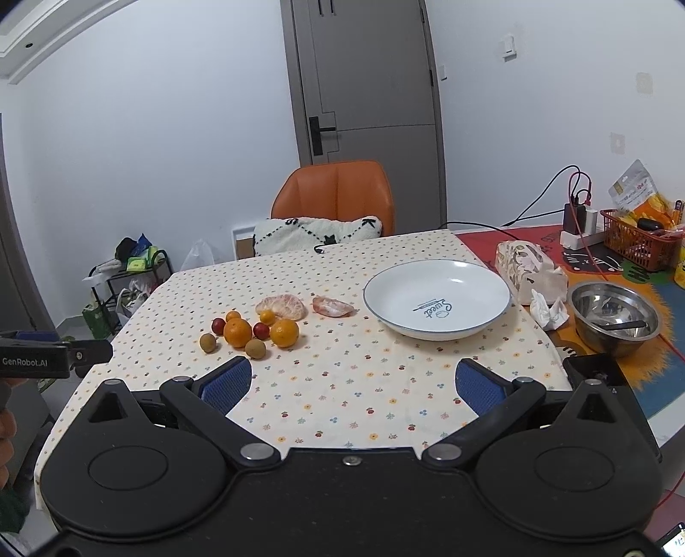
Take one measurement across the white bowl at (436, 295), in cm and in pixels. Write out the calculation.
True size ~ 20.0 cm
Edge pixels: (363, 300), (512, 300)
Size in pixels = 512 - 363 = 149 px
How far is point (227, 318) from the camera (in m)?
0.47
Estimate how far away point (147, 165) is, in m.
1.65
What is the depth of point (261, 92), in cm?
158.1
